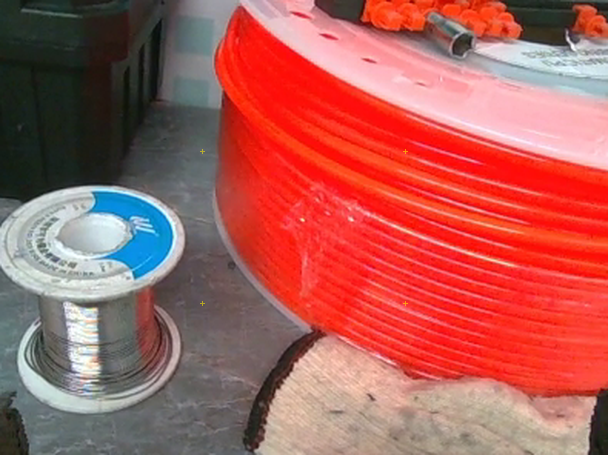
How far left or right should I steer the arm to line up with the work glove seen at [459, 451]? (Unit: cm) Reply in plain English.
Centering the tool tip on the work glove seen at [459, 451] calls for a sideways translation of 6.0 cm to the right.

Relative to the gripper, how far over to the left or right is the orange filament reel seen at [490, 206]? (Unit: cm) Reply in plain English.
The lateral offset of the orange filament reel seen at [490, 206] from the gripper fingertips is 6.7 cm to the right.

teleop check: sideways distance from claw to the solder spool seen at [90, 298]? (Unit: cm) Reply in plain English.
The left-right offset of the solder spool seen at [90, 298] with respect to the end effector is 6.5 cm to the left.

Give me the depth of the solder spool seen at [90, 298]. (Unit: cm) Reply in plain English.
The distance between the lens and the solder spool seen at [90, 298] is 19.1 cm.

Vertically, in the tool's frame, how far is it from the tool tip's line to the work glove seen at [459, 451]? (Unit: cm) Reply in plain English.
Relative to where the jaws point in the wrist view, the work glove seen at [459, 451] is 9.9 cm down.

